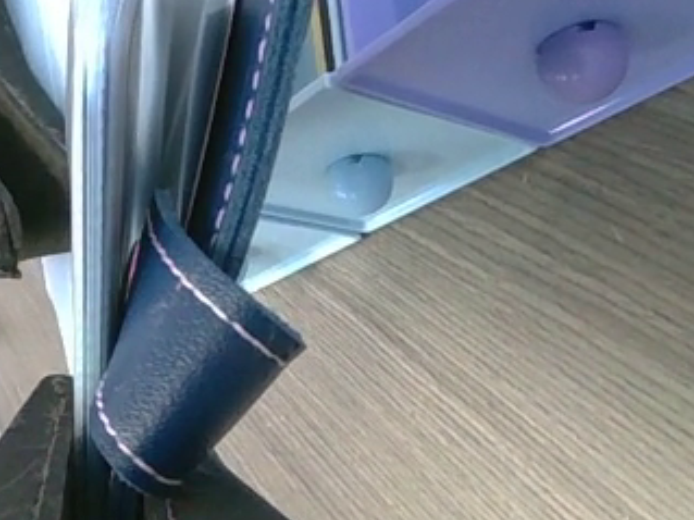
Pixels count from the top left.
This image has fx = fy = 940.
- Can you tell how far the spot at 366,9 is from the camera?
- ~0.244 meters.
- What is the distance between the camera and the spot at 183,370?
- ~0.088 meters.
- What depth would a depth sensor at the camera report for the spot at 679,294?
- ~0.248 meters.
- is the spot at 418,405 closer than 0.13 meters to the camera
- No.
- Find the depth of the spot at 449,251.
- ~0.306 meters.
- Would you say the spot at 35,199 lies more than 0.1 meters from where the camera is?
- Yes.
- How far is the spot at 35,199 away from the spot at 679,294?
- ~0.159 meters.
